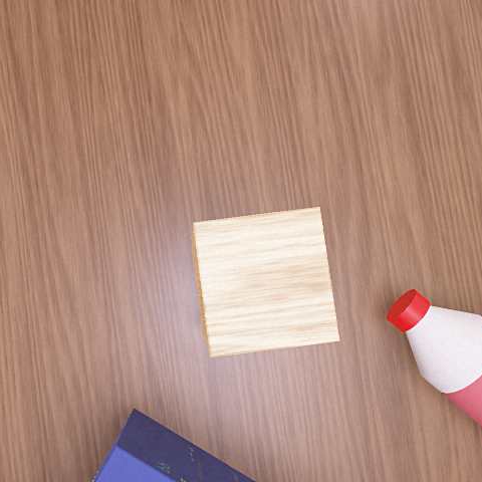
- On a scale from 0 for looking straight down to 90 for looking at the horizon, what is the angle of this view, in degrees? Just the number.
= 8
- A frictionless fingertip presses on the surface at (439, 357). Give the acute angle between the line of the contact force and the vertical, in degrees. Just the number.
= 49
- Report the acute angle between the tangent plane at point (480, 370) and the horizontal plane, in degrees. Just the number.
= 12
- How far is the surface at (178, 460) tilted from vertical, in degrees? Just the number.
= 0
